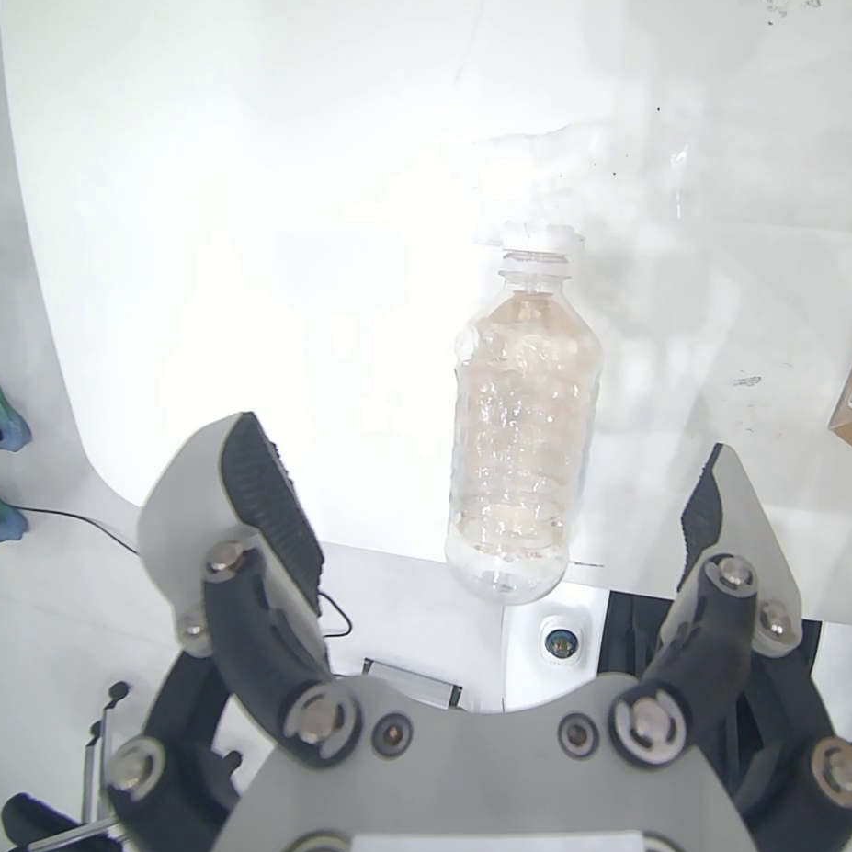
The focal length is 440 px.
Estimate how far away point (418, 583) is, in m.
1.13
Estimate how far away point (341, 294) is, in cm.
24.0
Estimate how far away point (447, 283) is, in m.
0.23
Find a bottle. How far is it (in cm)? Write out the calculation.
Pixel: (521, 433)
Endpoints: (515, 605), (535, 251)
Span in the image = √((535 − 515)² + (605 − 251)²) = 355 px
Physical span ≈ 16.8 cm
Distance from the camera = focal length × physical span / span in the image = 440 × 16.8 / 355 = 20.8 cm
